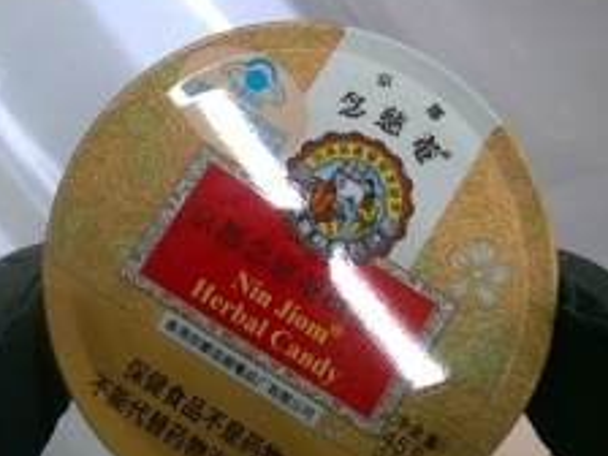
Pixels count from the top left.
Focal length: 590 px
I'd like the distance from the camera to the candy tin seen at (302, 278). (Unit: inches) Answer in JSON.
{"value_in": 2.7}
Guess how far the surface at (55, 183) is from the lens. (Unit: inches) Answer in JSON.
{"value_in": 8.9}
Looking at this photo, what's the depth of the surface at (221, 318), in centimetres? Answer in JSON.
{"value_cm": 6.7}
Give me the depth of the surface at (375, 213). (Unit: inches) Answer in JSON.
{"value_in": 2.7}
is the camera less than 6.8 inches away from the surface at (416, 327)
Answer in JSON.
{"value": true}
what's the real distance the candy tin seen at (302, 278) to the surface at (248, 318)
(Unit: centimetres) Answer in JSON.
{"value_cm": 0.8}
